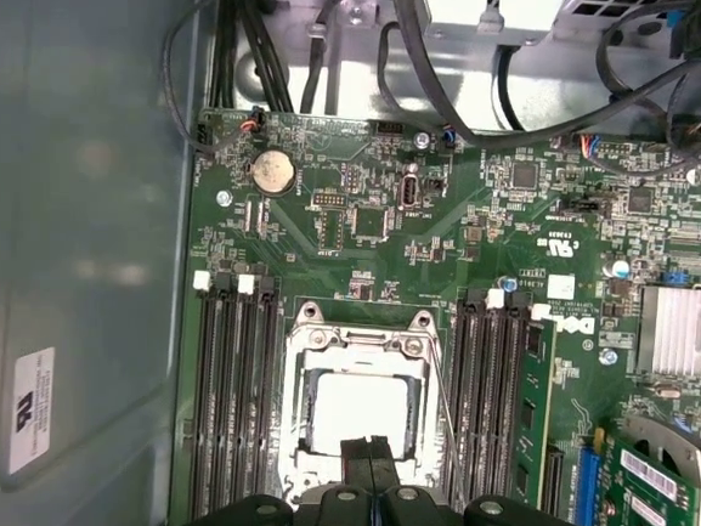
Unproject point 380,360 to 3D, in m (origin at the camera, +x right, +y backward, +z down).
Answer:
(0.014, -0.230, 0.046)

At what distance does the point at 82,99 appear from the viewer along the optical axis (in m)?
0.136

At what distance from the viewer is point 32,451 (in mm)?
126

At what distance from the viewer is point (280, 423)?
0.235m

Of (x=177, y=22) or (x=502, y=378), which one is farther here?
(x=502, y=378)

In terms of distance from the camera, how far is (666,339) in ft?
0.752

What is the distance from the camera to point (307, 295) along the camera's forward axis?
0.776 feet

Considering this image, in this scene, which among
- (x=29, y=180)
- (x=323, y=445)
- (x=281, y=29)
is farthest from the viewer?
(x=281, y=29)

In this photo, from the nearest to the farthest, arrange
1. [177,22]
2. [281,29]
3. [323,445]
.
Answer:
[177,22]
[323,445]
[281,29]

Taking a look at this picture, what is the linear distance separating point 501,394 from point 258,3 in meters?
0.230

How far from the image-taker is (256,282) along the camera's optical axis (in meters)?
0.223

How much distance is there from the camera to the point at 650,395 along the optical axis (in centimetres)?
24.0

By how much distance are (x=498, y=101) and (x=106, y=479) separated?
0.245 metres

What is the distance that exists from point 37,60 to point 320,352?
0.161 meters

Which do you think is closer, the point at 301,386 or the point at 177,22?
the point at 177,22

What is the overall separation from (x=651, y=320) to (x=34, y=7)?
0.868 feet

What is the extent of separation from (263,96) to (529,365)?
0.187 meters

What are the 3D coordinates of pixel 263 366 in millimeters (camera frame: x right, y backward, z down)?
(-42, -232, 50)

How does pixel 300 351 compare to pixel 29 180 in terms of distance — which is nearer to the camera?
pixel 29 180

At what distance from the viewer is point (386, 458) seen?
0.446ft

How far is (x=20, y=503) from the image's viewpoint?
123mm

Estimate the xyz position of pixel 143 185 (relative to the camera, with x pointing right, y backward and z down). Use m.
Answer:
(-0.081, -0.186, -0.030)

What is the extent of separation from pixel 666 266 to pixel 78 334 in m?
0.259
